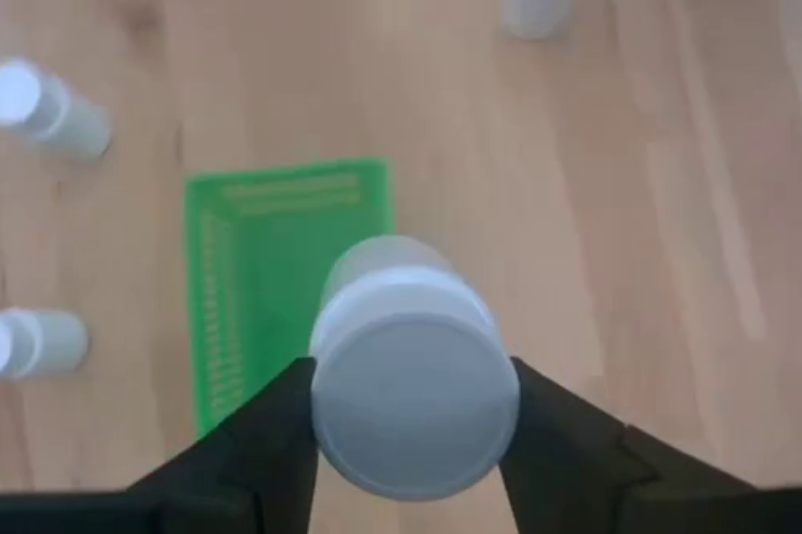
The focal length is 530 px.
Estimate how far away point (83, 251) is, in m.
0.355
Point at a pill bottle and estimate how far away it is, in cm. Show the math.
Location: (406, 376)
Endpoints: (313, 372), (512, 362)
Size in the image = √((512 − 313)² + (372 − 362)²) = 199 px
Actual size ≈ 3.3 cm
Depth = focal length × actual size / size in the image = 530 × 3.3 / 199 = 8.8 cm
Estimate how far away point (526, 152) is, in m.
0.325
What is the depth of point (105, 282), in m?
0.353
